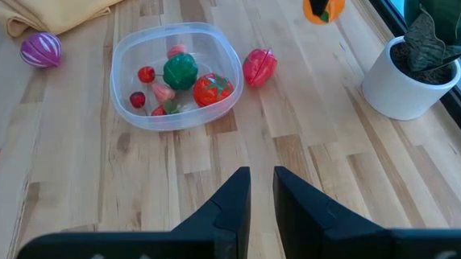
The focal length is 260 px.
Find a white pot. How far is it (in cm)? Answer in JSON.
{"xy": [399, 96], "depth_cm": 35.4}
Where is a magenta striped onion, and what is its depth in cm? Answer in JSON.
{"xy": [40, 47], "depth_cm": 38.4}
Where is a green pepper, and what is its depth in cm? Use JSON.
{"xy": [180, 67], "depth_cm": 36.4}
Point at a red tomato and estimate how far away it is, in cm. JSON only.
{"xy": [213, 90], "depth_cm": 33.8}
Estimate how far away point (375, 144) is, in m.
0.369
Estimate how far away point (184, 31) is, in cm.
40.4
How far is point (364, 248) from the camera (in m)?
0.041
